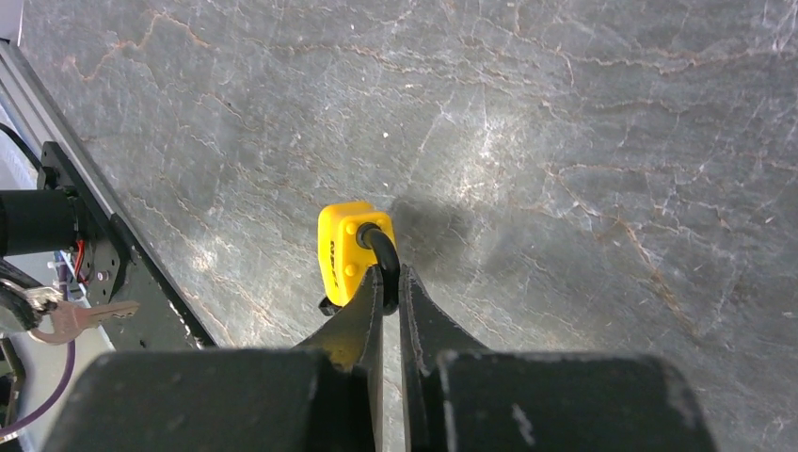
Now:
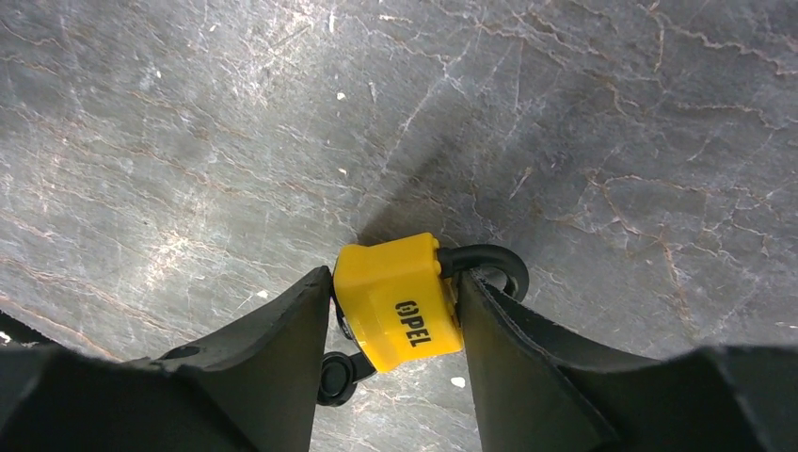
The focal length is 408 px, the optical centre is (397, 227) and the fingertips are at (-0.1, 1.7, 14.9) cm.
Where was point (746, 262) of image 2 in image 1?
[711, 238]
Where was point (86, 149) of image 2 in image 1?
[259, 186]
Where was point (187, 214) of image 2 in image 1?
[298, 225]
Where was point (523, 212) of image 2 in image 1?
[503, 204]
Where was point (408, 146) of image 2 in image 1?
[423, 162]
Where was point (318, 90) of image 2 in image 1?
[374, 133]
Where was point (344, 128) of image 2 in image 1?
[387, 155]
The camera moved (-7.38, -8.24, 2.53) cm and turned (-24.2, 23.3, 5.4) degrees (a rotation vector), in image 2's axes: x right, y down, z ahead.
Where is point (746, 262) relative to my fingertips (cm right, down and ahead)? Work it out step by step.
Match in image 1: (711, 238)
Lens distortion: small
With the camera's turn undone = (711, 238) rotated by (24.2, -23.3, -5.4) degrees = (507, 50)
Parallax in x = 507 − 746 = -239 px
Pixels from centre = 507 − 397 = 110 px
Depth = (focal length × move right − pixels from centre × move ahead) / parallax = (408 × (-7.38) − 110 × 2.53) / (-239) = (-3011.04 − 278.3) / (-239) = -3289.34 / (-239) = 13.8 cm
Right of the camera ≈ 12.0 cm
Down from the camera ≈ 1.2 cm
From the fingertips = (right, down, depth) − fingertips = (12.0, 1.2, 13.8) − (-0.1, 1.7, 14.9) = (12.1, -0.5, -1.1) cm
Between the fingers? no
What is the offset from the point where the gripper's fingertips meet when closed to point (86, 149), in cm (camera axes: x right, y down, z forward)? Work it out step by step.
Match in image 1: (259, 186)
Lens distortion: small
With the camera's turn undone = (259, 186) rotated by (24.2, -23.3, -5.4) degrees = (-38, -25)
Parallax in y = -25 − 149 = -174 px
Pixels from centre = -25 − 227 = -252 px
Depth = (focal length × move down − pixels from centre × move ahead) / parallax = (408 × (-8.24) − (-252) × 2.53) / (-174) = (-3361.92 − (-637.56)) / (-174) = -2724.36 / (-174) = 15.7 cm
Right of the camera ≈ -12.2 cm
Down from the camera ≈ -3.0 cm
From the fingertips = (right, down, depth) − fingertips = (-12.2, -3.0, 15.7) − (-0.1, 1.7, 14.9) = (-12.1, -4.7, 0.8) cm
Between the fingers? no
